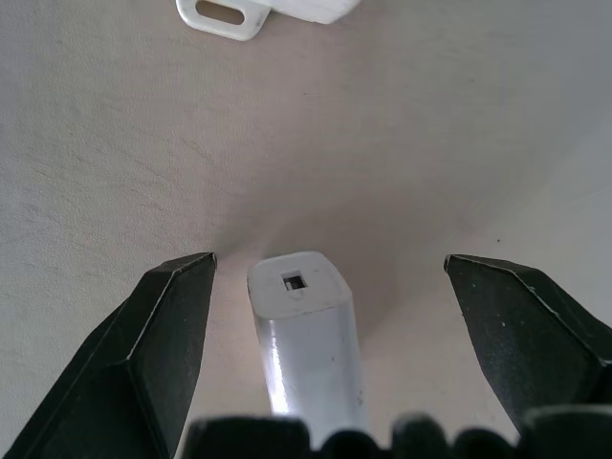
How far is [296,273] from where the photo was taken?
0.101 metres

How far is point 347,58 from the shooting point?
0.342 feet

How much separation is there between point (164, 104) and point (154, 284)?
50mm

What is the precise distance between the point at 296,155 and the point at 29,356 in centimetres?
9.5

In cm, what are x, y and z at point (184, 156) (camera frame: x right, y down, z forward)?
(-3.2, -1.9, 10.1)

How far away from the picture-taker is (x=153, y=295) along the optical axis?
0.070 metres

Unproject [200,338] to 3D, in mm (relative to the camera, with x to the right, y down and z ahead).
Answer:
(-24, 26, 88)

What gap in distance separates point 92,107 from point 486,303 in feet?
0.348

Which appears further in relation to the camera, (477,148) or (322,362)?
(477,148)

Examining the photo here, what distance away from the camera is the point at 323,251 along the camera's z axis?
118mm

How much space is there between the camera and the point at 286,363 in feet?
0.294

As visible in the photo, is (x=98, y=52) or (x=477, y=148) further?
(x=477, y=148)

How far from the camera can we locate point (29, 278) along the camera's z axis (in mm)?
100

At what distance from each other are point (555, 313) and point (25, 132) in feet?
0.401

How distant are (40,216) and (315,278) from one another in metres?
0.073

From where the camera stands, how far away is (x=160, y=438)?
2.56 inches

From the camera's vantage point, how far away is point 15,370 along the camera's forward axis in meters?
0.106

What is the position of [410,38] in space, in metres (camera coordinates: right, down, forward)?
(0.031, -0.054, 0.107)

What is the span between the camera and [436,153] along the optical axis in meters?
0.120

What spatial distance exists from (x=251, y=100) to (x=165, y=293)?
0.057 metres

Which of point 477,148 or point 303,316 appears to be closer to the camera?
point 303,316
